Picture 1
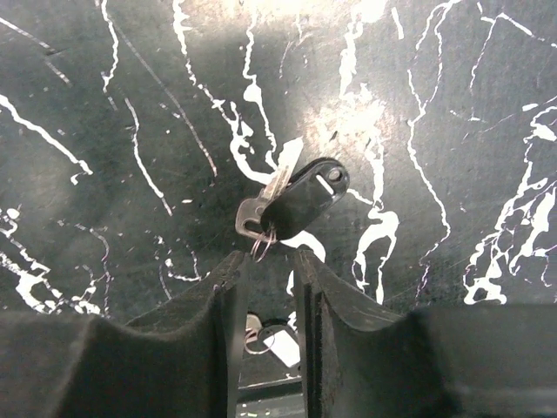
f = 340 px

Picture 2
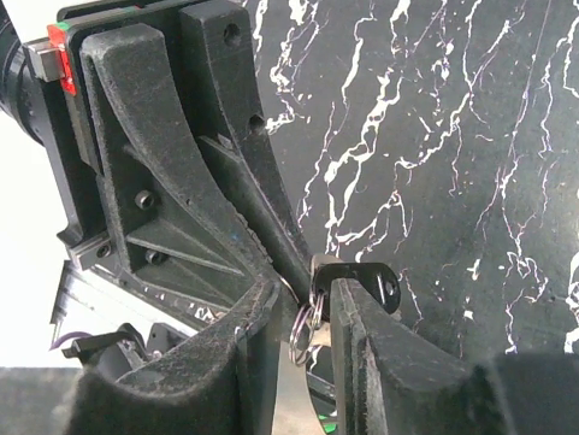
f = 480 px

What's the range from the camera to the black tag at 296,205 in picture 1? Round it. 16 cm
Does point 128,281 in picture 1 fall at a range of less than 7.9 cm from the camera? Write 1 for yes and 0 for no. 0
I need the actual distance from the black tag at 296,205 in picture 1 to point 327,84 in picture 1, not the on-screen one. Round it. 6 cm
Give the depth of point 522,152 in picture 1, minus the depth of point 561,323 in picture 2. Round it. -15 cm
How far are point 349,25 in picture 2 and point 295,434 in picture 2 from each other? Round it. 37 cm
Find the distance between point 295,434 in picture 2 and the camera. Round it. 23 cm
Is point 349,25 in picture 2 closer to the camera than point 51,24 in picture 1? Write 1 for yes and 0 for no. 0
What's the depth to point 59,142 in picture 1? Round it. 14 cm
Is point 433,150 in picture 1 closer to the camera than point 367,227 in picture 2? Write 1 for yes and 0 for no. 1
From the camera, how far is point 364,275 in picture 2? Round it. 19 cm
